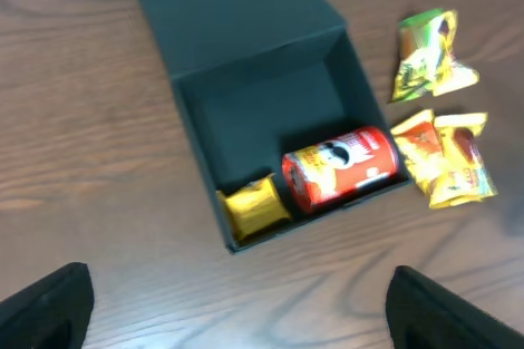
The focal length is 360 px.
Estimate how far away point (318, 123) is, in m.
0.448
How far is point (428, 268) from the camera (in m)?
0.432
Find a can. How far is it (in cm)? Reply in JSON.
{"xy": [339, 165], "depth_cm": 37.0}
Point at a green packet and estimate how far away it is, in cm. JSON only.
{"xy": [430, 71], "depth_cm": 44.1}
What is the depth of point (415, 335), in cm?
8.2
